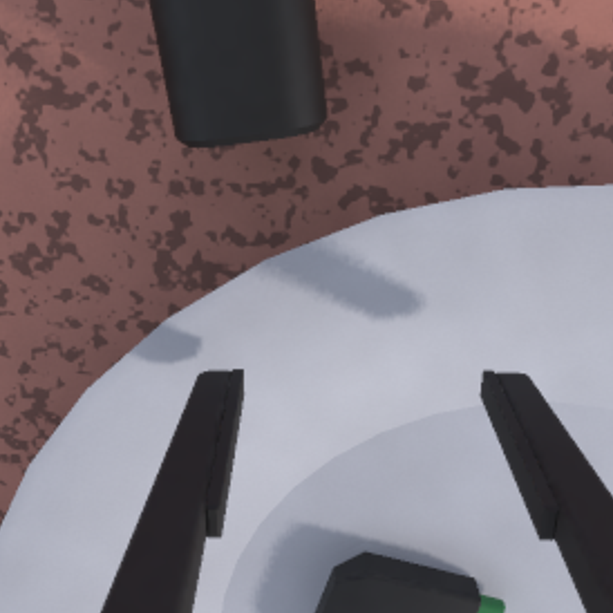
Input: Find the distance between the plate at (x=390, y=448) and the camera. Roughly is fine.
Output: 6in from the camera.
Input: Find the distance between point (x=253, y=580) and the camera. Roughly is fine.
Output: 7in from the camera.
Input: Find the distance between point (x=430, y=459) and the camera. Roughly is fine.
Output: 6in from the camera.
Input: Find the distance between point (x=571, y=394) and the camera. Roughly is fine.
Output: 6in from the camera.
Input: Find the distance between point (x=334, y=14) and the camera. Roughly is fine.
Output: 5in from the camera.
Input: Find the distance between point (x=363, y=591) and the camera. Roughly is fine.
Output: 7in from the camera.
